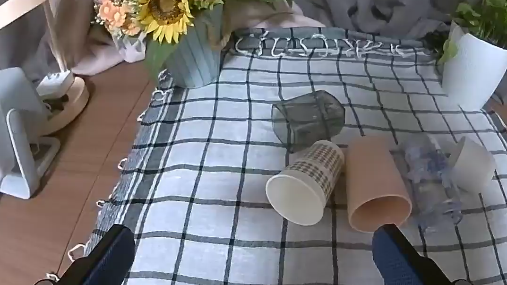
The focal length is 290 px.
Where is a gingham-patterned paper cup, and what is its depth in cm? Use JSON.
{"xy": [299, 191], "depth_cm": 30.6}
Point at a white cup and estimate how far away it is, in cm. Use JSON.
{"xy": [473, 165], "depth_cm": 30.6}
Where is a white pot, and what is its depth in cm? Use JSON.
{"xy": [473, 73], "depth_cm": 40.9}
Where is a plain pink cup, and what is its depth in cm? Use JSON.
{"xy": [373, 169], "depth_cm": 30.7}
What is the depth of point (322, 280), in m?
0.28
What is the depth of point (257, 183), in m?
0.38
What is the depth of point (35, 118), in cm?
38.3
